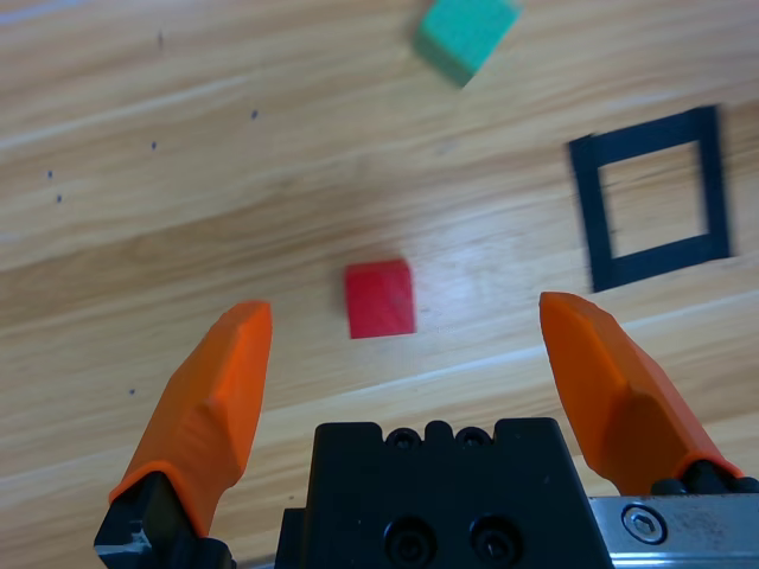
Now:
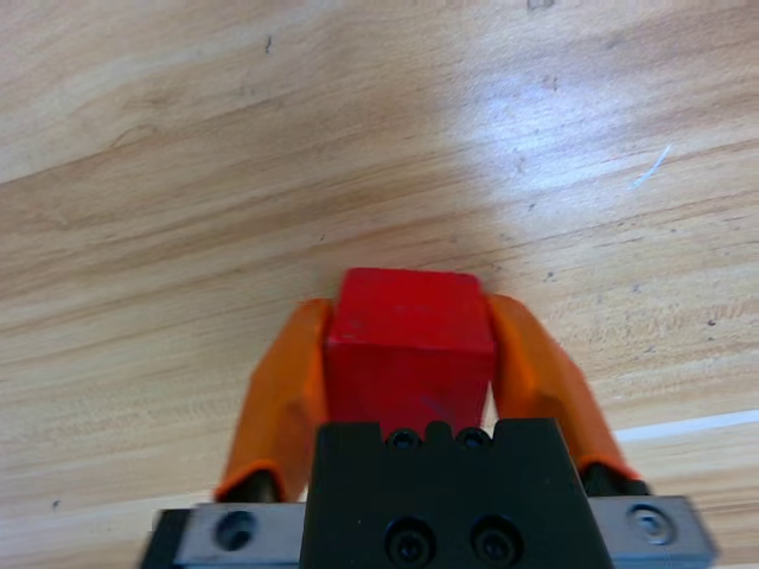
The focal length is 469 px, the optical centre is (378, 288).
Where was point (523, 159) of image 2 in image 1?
[436, 211]
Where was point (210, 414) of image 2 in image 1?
[278, 352]
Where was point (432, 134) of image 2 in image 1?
[398, 201]
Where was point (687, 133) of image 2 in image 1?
[498, 202]
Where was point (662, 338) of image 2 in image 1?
[508, 297]
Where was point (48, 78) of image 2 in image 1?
[238, 175]
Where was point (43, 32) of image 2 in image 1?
[242, 158]
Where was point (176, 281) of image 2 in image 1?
[275, 269]
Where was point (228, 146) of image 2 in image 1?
[311, 204]
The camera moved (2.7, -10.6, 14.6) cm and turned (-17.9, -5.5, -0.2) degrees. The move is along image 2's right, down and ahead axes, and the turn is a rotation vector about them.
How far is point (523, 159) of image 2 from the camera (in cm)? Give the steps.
Match in image 1: (436, 211)
Lens distortion: small
With the camera's turn undone = (436, 211) rotated by (17.9, 5.5, 0.2) degrees = (492, 44)
Shift in y = 44 - 159 = -115 px
Pixels from centre = 44 - 288 = -244 px
Depth = (focal length * move down - pixels from centre * move ahead) / shift = (469 * (-10.6) - (-244) * 14.6) / (-115) = (-4971.4 - (-3562.4)) / (-115) = -1409 / (-115) = 12.3 cm
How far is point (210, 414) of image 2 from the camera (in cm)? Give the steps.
Match in image 1: (278, 352)
Lens distortion: small
With the camera's turn undone = (278, 352) rotated by (17.9, 5.5, 0.2) degrees = (324, 204)
Shift in y = 204 - 414 = -210 px
Pixels from centre = 204 - 288 = -84 px
Depth = (focal length * move down - pixels from centre * move ahead) / shift = (469 * (-10.6) - (-84) * 14.6) / (-210) = (-4971.4 - (-1226.4)) / (-210) = -3745 / (-210) = 17.8 cm
